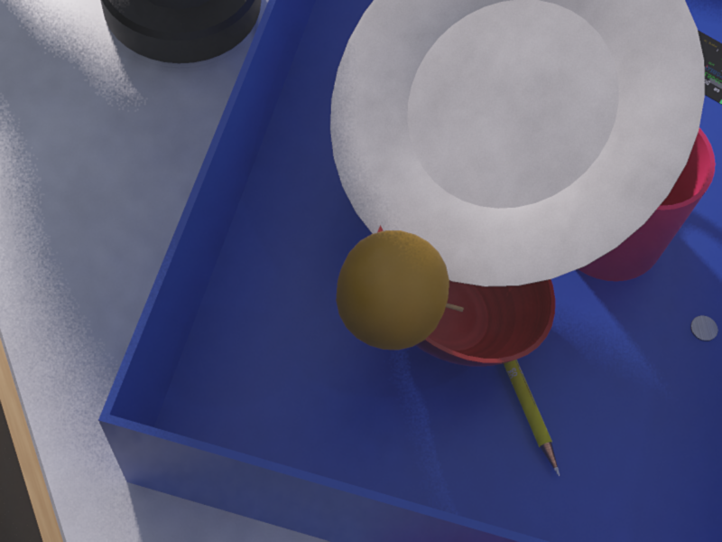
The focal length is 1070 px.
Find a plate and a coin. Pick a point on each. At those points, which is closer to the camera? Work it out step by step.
Plate: at (516, 126), depth ≈ 66.2 cm
Coin: at (704, 328), depth ≈ 73.6 cm
Comparison: 66.2 < 73.6
Closer: plate
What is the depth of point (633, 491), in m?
0.682
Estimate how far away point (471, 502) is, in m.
0.672
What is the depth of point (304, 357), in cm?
70.7
